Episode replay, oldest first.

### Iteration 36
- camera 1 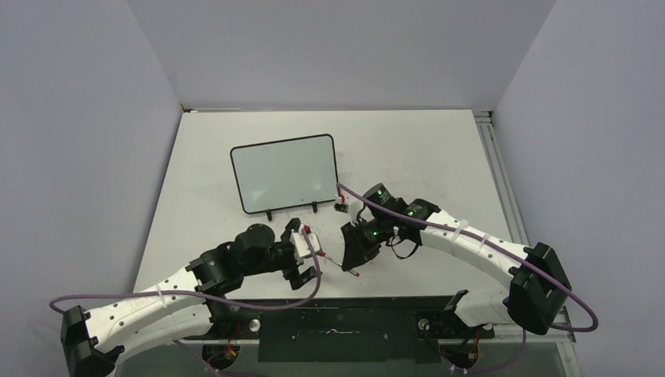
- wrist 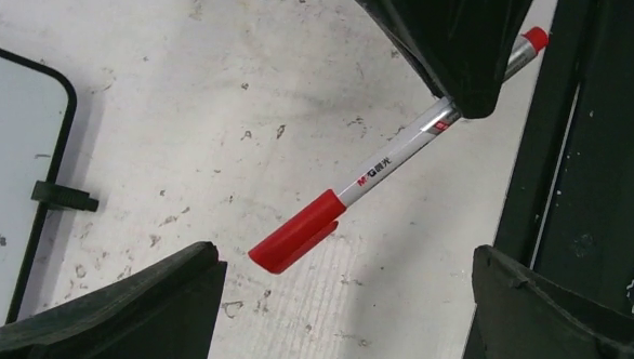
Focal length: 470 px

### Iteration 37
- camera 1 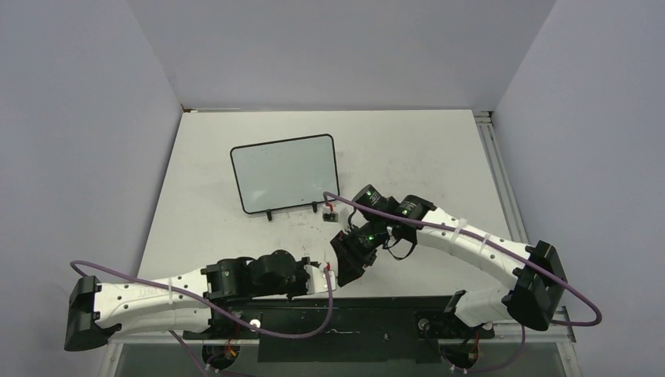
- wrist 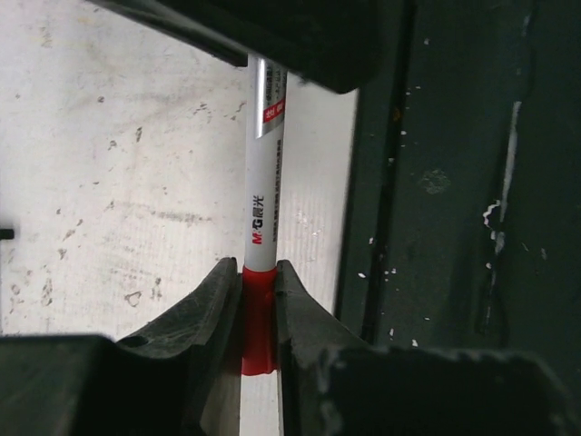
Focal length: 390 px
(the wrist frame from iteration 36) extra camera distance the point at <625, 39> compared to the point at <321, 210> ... 0.12 m
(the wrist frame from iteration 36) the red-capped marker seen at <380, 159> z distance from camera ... 0.17 m
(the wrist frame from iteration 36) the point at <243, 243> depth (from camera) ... 0.31 m
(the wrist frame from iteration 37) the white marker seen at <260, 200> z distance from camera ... 0.11 m
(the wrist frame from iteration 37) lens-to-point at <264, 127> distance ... 0.10 m
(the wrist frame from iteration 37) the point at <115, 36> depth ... 0.29 m
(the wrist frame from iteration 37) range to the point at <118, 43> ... 0.29 m
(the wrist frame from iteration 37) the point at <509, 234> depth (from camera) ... 0.23 m
